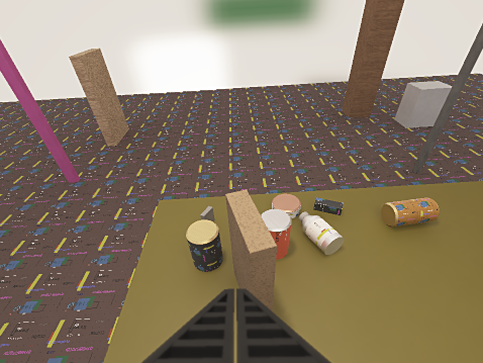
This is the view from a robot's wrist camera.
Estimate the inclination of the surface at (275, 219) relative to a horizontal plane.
roughly 0 deg
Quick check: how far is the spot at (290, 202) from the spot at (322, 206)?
roughly 9.7 cm
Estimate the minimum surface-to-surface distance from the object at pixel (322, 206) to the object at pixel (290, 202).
roughly 4.1 cm
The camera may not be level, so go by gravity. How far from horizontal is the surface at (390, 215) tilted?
roughly 89 deg
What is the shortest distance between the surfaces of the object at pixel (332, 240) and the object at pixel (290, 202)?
roughly 2.6 cm
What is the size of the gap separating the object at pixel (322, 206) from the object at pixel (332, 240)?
roughly 5.9 cm
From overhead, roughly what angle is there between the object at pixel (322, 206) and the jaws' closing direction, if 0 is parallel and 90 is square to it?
roughly 24 deg
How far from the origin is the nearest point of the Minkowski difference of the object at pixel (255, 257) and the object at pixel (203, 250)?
roughly 3.9 cm
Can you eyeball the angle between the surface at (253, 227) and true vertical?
roughly 90 deg
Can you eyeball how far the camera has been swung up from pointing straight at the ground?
roughly 55 deg
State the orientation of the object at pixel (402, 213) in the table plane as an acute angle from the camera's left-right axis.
roughly 8 deg
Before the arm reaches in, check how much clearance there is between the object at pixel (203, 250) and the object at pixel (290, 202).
roughly 20.1 cm
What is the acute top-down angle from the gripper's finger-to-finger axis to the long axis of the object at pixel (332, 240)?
roughly 64 deg
